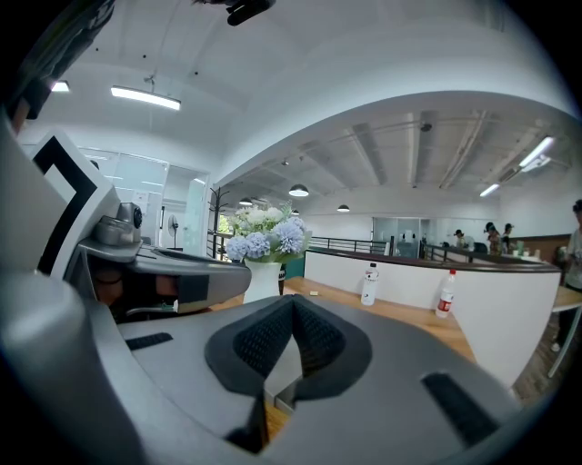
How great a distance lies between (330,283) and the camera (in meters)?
0.867

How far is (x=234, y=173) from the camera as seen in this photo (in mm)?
2323

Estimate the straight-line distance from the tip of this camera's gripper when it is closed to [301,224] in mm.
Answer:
175

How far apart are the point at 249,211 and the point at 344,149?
3836mm

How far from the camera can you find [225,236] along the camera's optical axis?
2.216 meters

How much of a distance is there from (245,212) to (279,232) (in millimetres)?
114

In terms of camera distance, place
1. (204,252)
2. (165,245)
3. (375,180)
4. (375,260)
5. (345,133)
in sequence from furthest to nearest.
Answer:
(375,180)
(165,245)
(204,252)
(345,133)
(375,260)

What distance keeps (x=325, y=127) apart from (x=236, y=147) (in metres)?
1.934

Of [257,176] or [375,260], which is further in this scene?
[257,176]

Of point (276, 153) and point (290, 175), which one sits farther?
point (290, 175)

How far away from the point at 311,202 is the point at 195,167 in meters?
5.067

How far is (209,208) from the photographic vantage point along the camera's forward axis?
9.331 ft

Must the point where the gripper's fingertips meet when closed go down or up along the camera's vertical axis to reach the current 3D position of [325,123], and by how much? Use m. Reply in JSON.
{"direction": "up", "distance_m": 1.046}

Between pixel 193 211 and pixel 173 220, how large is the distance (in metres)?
1.701

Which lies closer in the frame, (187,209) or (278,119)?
(278,119)

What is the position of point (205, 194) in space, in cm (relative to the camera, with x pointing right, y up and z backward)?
(-196.5, 79.2, -275.7)

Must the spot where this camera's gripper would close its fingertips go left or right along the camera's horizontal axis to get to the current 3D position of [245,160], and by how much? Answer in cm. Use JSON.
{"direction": "left", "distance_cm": 74.0}

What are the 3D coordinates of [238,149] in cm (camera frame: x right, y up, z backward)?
(-100.4, 150.3, -224.6)

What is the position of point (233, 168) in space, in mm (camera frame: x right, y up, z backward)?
(-1075, 1113, -2250)

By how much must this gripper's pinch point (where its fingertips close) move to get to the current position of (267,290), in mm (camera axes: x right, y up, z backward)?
(-42, -67, -148)

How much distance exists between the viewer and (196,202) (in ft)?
9.552

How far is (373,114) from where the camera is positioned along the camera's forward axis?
84.7cm

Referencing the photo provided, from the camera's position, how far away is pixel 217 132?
9.034ft

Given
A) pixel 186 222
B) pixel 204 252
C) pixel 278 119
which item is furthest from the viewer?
pixel 186 222

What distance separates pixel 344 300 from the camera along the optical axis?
660mm

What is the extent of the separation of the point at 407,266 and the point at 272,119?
220.5 cm

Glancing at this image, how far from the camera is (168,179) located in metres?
2.980
